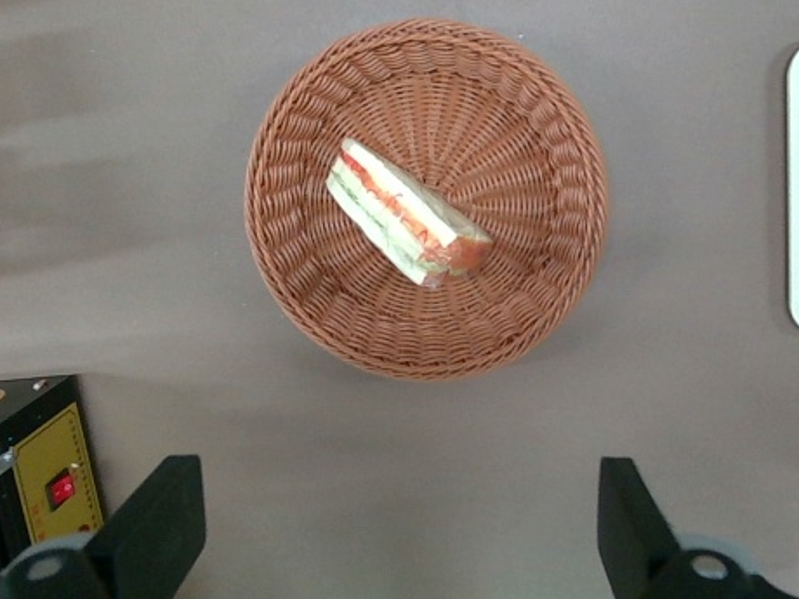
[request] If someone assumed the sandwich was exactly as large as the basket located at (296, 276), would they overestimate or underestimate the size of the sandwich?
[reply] overestimate
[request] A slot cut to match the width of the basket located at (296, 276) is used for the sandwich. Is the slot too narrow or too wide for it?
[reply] too wide
